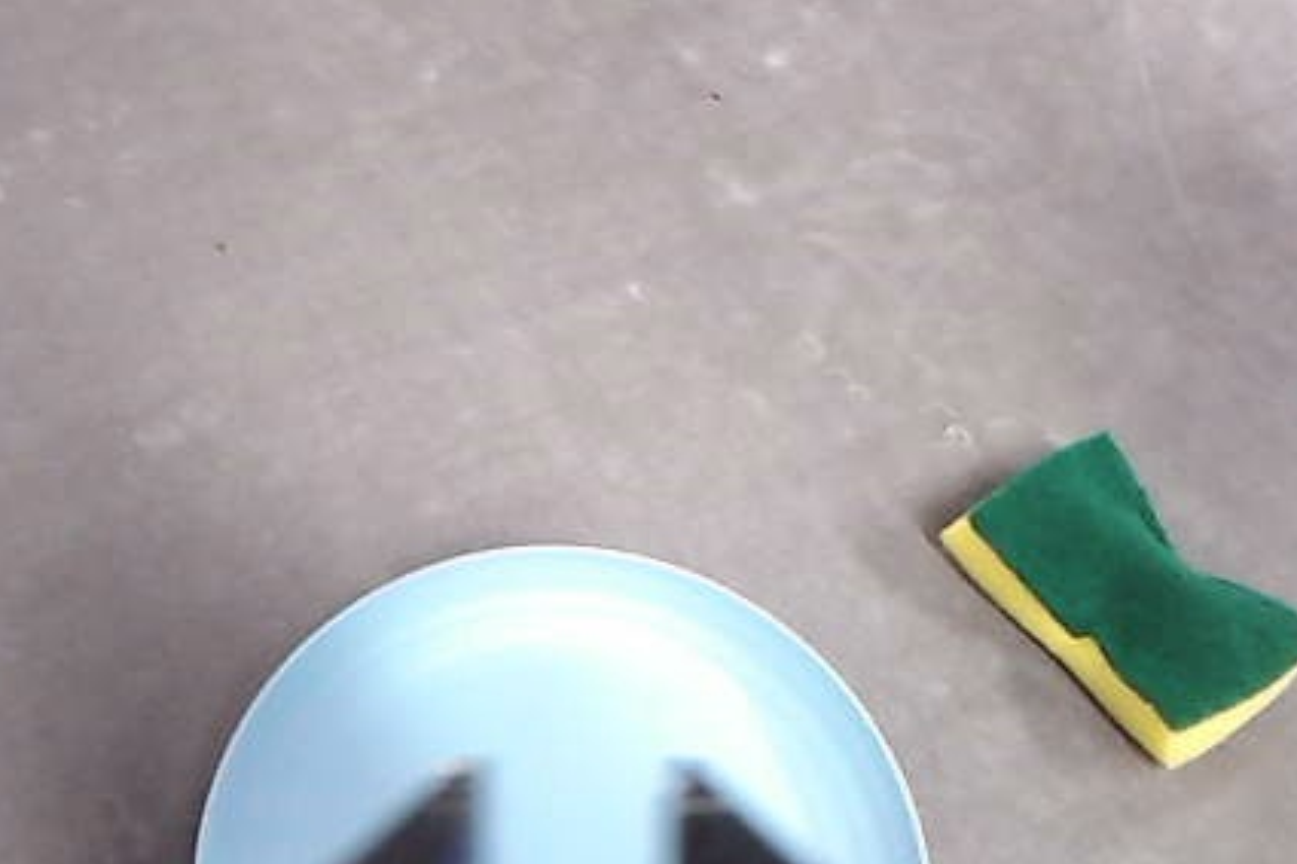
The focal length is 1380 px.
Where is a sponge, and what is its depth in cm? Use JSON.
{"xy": [1136, 593], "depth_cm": 45.0}
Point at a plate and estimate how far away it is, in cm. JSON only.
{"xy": [553, 664], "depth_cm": 43.7}
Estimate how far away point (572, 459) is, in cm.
49.4
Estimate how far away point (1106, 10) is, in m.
0.685
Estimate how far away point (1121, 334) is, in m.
0.563
